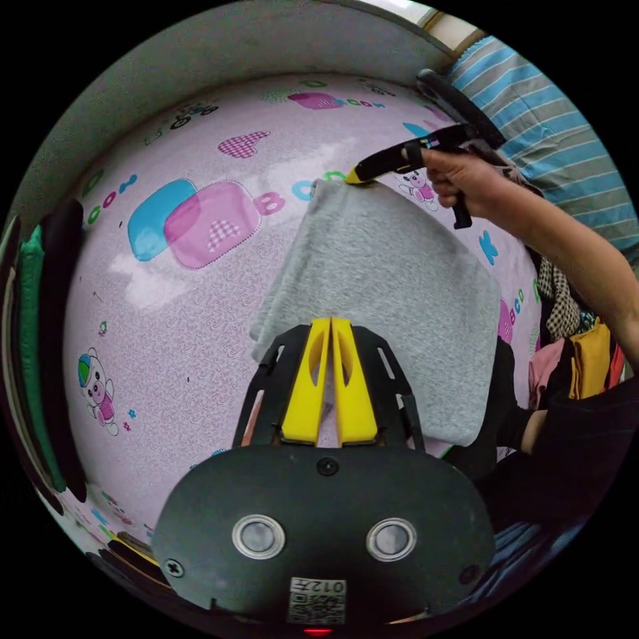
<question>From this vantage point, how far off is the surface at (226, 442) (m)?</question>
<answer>0.207m.</answer>
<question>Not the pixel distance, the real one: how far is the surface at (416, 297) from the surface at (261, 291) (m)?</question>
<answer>0.194m.</answer>
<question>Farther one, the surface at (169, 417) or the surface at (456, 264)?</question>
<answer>The surface at (456, 264).</answer>
